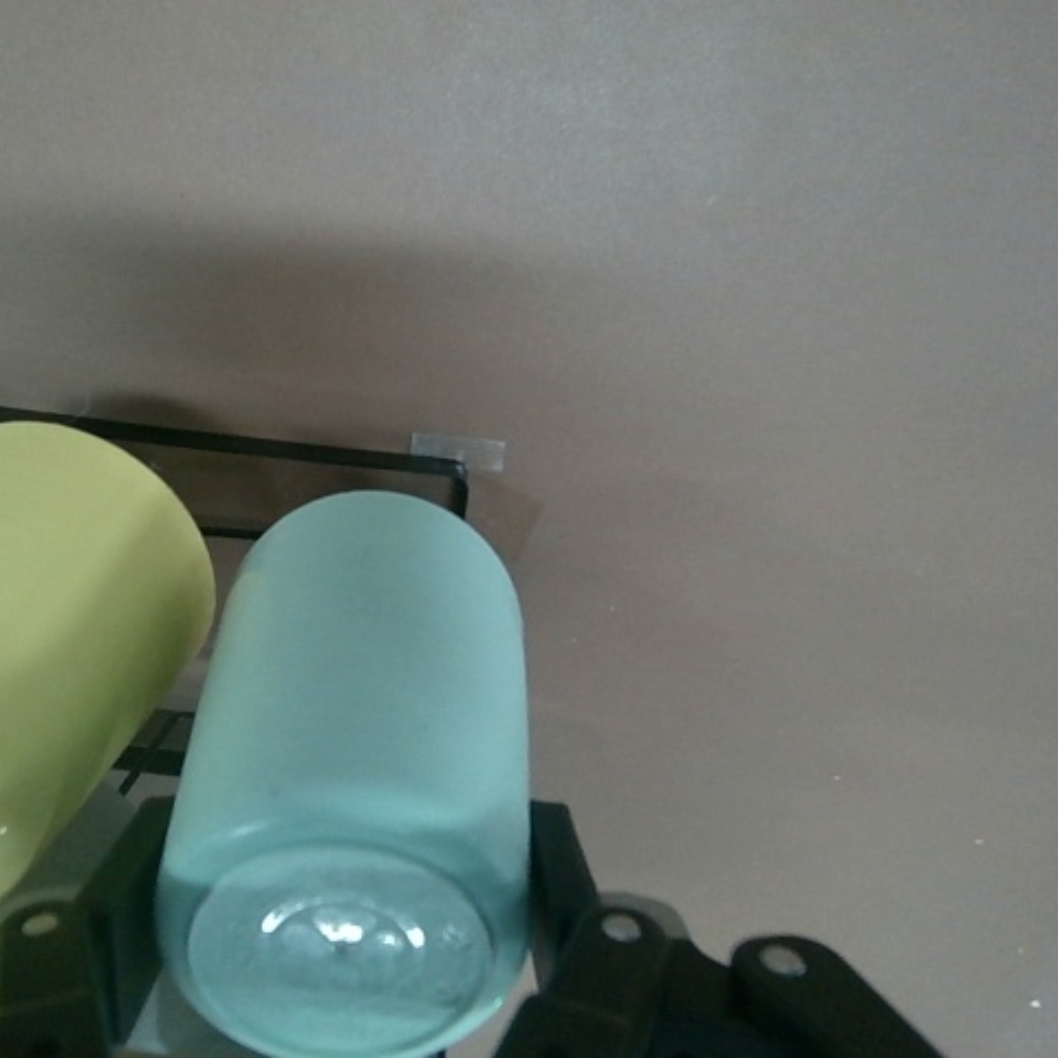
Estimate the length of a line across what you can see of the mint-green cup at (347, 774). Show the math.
Real size ≈ 5.7 cm
Opposite edges: (184, 774), (527, 774)
Size in the image = 527 - 184 = 343 px
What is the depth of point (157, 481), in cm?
18.8
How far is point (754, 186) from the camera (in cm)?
24.6
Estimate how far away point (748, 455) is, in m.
0.28
